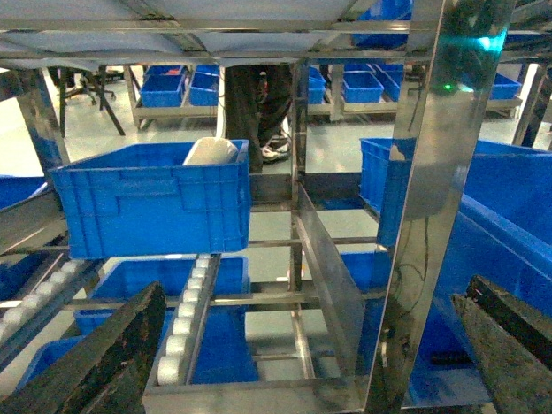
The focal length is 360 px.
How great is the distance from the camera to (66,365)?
69 mm

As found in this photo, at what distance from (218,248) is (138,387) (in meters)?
0.567

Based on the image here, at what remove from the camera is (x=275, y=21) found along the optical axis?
1.351 ft

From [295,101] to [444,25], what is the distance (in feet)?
2.501

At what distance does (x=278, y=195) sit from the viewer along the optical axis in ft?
3.472

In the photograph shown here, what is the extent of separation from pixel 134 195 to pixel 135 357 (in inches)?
21.96

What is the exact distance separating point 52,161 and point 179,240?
542 mm

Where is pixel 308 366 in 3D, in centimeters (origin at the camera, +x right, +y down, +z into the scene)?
(9.8, 48.5, 107.0)

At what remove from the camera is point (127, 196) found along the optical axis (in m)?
0.600

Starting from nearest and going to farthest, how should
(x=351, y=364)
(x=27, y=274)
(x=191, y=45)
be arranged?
(x=351, y=364) < (x=191, y=45) < (x=27, y=274)

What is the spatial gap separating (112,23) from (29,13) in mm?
72

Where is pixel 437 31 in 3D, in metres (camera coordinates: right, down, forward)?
(0.084, -0.091, 0.184)

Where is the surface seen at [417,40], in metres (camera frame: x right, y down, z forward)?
(0.081, -0.095, 0.203)

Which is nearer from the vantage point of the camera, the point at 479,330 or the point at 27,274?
the point at 479,330

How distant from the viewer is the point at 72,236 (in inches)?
24.28

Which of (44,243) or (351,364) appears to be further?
(44,243)

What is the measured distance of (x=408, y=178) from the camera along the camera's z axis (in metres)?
0.224

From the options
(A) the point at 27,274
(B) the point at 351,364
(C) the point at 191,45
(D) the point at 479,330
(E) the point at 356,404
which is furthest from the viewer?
(A) the point at 27,274

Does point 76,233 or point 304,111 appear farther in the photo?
point 304,111

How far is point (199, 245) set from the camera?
0.641 m

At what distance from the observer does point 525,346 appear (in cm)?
7.8

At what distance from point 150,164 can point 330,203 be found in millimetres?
517

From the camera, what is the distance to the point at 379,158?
2.905 ft
